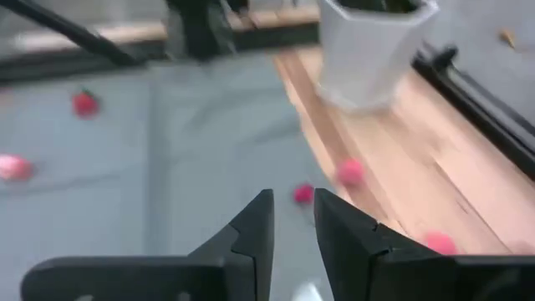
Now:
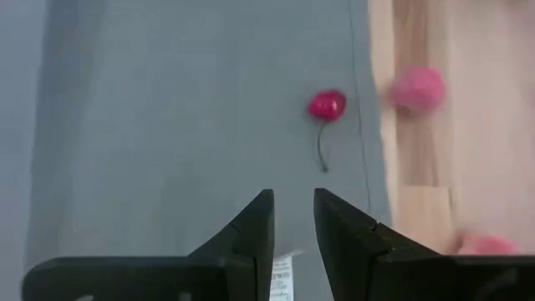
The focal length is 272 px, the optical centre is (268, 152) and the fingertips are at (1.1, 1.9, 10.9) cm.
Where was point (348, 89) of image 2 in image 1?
[310, 181]
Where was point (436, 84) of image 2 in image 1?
[361, 167]
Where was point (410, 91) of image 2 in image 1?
[345, 172]
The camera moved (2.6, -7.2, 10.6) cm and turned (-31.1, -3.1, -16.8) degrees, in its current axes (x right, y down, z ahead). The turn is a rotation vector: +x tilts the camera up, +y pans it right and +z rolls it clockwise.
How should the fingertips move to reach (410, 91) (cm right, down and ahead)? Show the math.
Same point in image 1: (345, 172)
Lens distortion: small
Corrected for the turn = (345, 172) rotated by (31.1, 3.1, 16.8) degrees = (383, 44)
Shift in y = 44 - 91 = -47 px
Pixels from centre = 44 - 152 = -108 px
Depth = (focal length * move down - pixels from centre * move ahead) / shift = (272 * (-7.2) - (-108) * 10.6) / (-47) = (-1958.4 - (-1144.8)) / (-47) = -813.6 / (-47) = 17.3 cm
Right of the camera = (x - centre x) * depth / focal length = (410 - 268) * 17.3 / 272 = 9.0 cm
Down from the camera = (y - centre y) * depth / focal length = (91 - 152) * 17.3 / 272 = -3.9 cm
From the fingertips = (right, down, depth) - fingertips = (9.0, -3.9, 17.3) - (1.1, 1.9, 10.9) = (7.9, -5.8, 6.4) cm
If I closed now, would that point be between the fingertips? no
